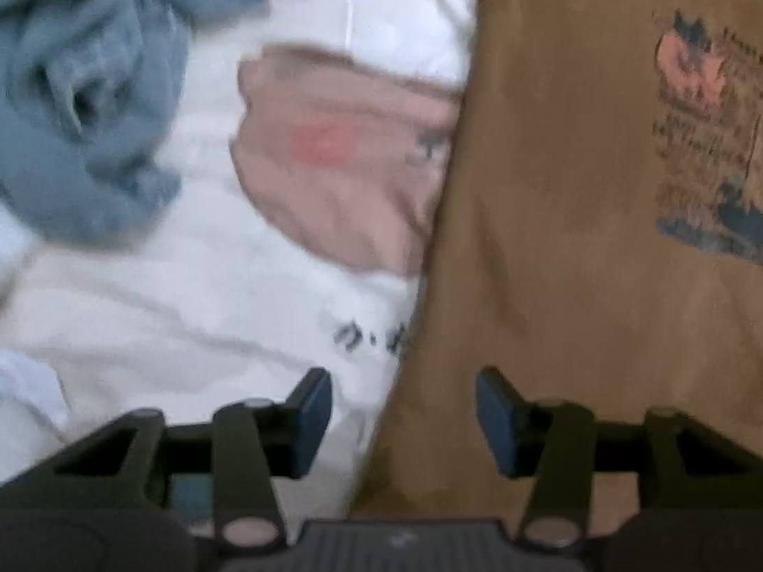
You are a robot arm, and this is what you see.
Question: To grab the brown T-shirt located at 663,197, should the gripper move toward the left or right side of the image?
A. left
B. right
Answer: B.

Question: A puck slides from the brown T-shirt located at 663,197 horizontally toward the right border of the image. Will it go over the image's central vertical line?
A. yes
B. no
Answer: B.

